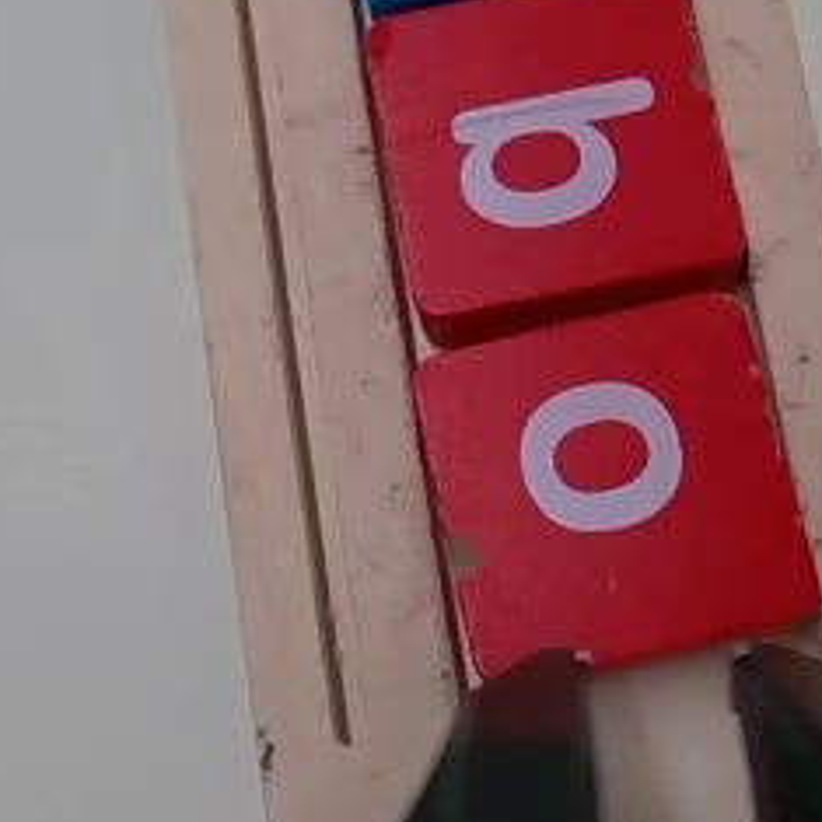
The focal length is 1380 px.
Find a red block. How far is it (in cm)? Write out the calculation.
Position in the image: (557, 173)
Endpoints: (390, 189), (714, 117)
Size in the image = √((714 − 390)² + (189 − 117)²) = 332 px
Physical size ≈ 3.2 cm
Distance = focal length × physical size ÷ size in the image = 1380 × 3.2 ÷ 332 = 13.3 cm
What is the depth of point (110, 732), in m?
0.132
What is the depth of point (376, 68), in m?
0.133
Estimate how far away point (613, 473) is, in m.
0.124
